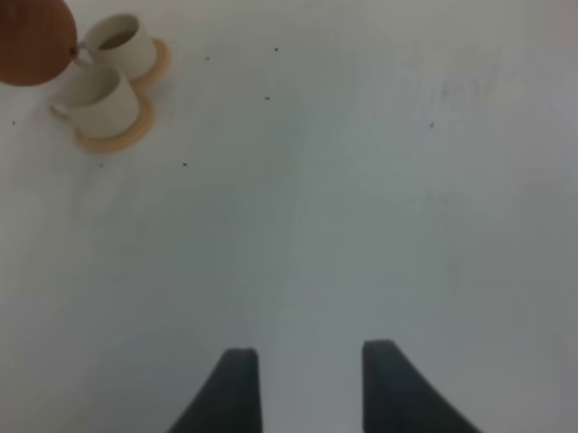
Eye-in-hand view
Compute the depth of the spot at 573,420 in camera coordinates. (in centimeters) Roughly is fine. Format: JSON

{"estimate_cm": 29}

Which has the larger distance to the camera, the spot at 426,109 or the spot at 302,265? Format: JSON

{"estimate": "spot at 426,109"}

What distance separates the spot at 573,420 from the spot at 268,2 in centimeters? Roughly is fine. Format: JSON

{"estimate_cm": 44}

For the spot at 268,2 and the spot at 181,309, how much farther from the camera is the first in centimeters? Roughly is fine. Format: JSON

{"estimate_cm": 20}

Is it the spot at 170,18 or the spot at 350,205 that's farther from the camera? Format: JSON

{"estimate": "spot at 170,18"}

